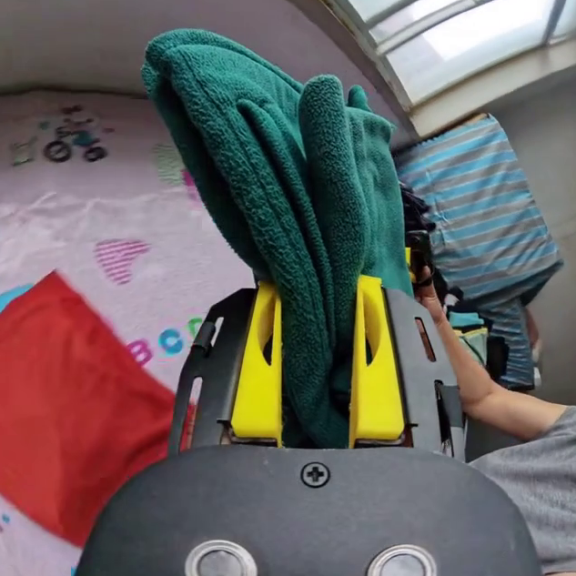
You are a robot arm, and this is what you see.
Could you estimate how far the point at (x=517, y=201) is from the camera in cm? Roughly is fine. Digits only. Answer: 134
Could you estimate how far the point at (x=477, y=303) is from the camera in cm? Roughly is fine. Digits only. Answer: 174
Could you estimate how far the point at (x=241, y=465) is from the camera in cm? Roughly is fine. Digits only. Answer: 5
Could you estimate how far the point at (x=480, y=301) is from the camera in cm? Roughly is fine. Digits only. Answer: 173
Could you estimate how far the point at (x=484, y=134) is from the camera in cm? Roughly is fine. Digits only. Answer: 129
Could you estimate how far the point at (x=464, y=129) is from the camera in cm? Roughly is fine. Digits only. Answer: 136
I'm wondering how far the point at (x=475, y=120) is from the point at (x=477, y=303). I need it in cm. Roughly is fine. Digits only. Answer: 145
